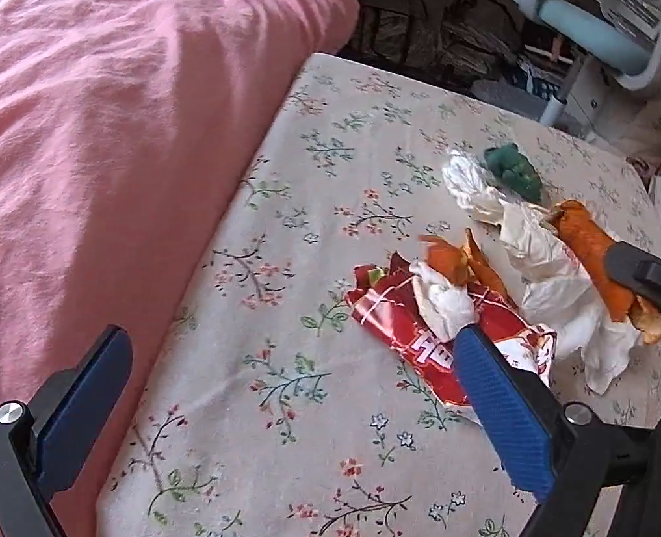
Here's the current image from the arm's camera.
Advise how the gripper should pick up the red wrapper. Pinch it gently and keep it level so that nothing inside spills out.
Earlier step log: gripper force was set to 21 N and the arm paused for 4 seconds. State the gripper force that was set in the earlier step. 21 N
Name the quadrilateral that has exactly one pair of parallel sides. A trapezoid (trapezium in British English)
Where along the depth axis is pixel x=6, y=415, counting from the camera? 6.0 centimeters.
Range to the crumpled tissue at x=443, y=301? 22.5 centimeters.
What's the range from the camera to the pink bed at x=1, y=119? 17.7 centimeters.
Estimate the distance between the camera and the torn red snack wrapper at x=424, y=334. 21.1 centimeters.
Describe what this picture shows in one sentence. Two blue-padded gripper jaws are near a red wrapper, crumpled white tissues, orange peel-like pieces and a dark green lump on a flower-patterned cloth, beside pink fabric.
